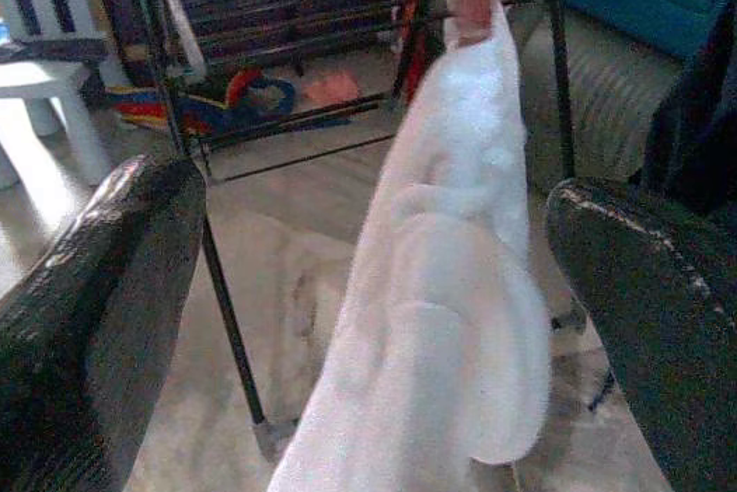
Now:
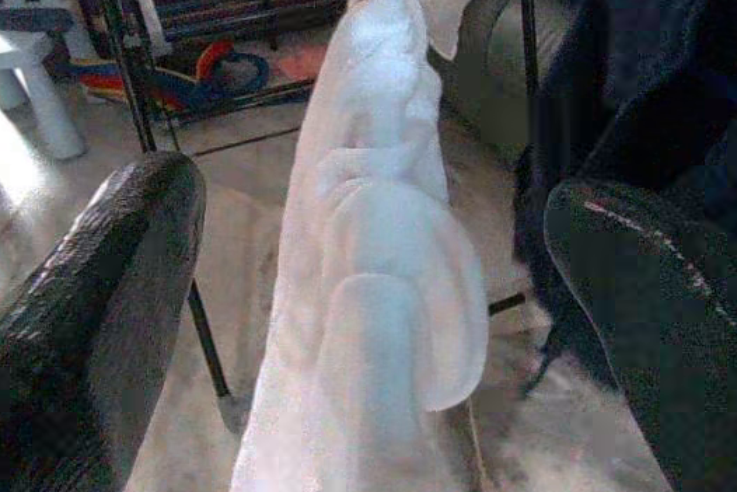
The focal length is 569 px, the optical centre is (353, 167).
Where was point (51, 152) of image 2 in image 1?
[84, 178]
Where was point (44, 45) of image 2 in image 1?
[80, 75]
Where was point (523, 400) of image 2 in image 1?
[563, 428]
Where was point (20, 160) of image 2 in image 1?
[55, 186]
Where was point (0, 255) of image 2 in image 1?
hidden
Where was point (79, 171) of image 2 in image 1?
hidden
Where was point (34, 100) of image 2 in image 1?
[69, 127]
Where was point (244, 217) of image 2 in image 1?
[275, 242]
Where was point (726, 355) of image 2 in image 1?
on the gripper
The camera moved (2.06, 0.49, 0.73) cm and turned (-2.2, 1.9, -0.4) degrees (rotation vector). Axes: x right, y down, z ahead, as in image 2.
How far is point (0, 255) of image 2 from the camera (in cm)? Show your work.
Match in image 1: hidden, so can't triangulate
Depth ≈ 101.7 cm
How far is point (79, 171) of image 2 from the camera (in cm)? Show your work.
Match in image 1: hidden, so can't triangulate
Depth ≈ 118.4 cm
